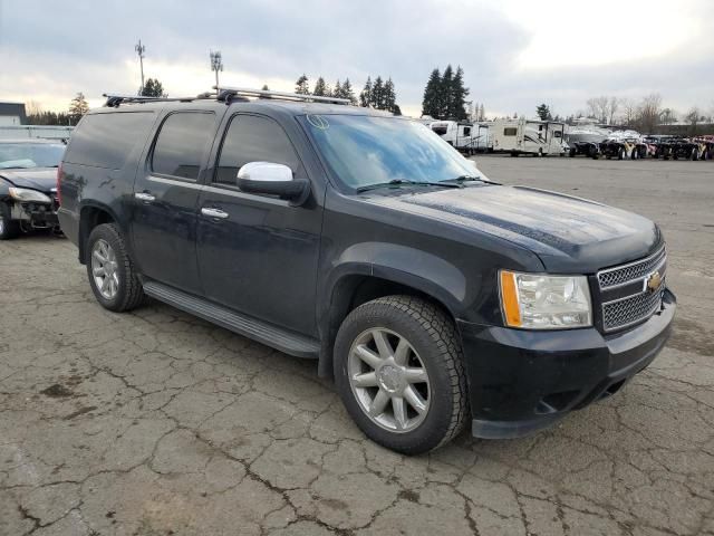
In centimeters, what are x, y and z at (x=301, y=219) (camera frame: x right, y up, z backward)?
(-32, 28, -327)

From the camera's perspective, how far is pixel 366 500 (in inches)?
103

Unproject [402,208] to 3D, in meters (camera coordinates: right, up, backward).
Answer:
(0.24, 0.31, -2.94)

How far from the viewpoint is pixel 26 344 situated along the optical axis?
173 inches

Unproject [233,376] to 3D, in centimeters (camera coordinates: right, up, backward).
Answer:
(-85, -75, -387)

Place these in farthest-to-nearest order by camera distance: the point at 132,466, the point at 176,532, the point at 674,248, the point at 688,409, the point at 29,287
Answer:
the point at 674,248
the point at 29,287
the point at 688,409
the point at 132,466
the point at 176,532

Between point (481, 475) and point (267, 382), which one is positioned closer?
point (481, 475)

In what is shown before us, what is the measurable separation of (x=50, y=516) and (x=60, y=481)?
0.26 meters

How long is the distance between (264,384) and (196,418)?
1.85 ft

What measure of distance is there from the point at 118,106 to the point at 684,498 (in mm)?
5176

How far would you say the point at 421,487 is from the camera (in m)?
2.71

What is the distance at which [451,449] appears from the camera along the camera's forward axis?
3.05 metres

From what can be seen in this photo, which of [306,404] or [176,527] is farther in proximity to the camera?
[306,404]

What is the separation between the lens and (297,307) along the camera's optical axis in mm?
3396

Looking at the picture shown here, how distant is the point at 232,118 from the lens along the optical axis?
3.86 meters

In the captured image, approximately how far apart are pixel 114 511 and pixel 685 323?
15.4ft

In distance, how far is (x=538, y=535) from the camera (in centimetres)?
240

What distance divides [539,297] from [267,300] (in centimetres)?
176

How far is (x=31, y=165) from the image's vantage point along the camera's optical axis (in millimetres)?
9328

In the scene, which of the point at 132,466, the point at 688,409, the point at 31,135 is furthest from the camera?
the point at 31,135

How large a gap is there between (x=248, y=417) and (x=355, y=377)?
29.1 inches

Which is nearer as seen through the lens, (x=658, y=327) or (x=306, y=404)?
(x=658, y=327)

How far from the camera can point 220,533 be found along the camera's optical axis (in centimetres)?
237
